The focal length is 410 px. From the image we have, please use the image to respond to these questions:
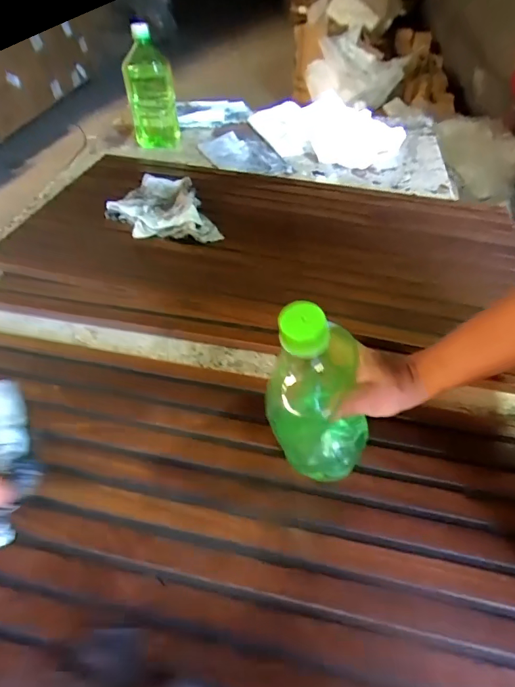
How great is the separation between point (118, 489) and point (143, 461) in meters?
0.034

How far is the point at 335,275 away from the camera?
58.0 cm

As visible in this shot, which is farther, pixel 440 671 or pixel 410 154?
pixel 410 154

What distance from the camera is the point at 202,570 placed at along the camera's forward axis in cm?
33.9

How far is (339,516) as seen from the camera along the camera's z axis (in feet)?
1.207

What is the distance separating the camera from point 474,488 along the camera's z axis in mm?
386

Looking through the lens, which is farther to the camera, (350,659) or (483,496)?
(483,496)

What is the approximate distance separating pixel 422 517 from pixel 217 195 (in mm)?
578

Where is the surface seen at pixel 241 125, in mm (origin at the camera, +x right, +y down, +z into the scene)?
(-40, -545, 1015)

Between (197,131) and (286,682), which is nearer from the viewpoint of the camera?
(286,682)

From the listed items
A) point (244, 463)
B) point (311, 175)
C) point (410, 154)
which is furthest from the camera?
point (410, 154)

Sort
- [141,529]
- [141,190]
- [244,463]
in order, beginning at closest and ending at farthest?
[141,529]
[244,463]
[141,190]

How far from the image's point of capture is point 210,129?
1.012m

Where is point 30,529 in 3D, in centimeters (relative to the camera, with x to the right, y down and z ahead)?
(-20.1, 16.5, 36.0)

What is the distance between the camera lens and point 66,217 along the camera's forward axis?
688 millimetres

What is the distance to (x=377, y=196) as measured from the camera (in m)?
0.735

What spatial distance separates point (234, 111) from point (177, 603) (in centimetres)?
108.9

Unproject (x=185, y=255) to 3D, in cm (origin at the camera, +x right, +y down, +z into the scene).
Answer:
(-10.7, -13.0, 60.5)

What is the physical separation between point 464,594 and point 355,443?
142 mm

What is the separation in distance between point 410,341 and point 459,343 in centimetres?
12.8

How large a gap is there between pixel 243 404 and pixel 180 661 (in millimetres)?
227

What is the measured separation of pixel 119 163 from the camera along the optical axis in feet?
2.652

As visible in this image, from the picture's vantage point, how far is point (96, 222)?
0.669 metres
